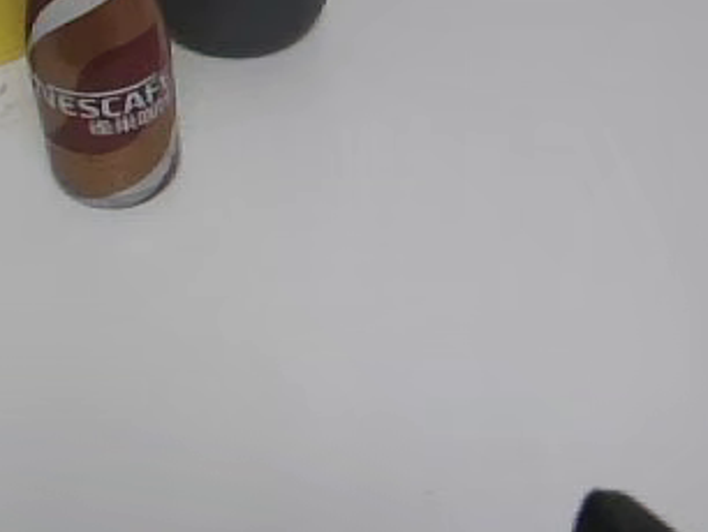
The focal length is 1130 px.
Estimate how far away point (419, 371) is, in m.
0.423
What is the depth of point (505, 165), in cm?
48.8
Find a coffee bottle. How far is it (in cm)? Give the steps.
Pixel: (98, 58)
Opposite edges: (29, 31), (156, 7)
Size in the image = √((156 - 29)² + (31 - 7)²) = 129 px
True size ≈ 4.8 cm
Distance = focal length × true size / size in the image = 1130 × 4.8 / 129 = 42.0 cm
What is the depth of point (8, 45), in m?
0.527
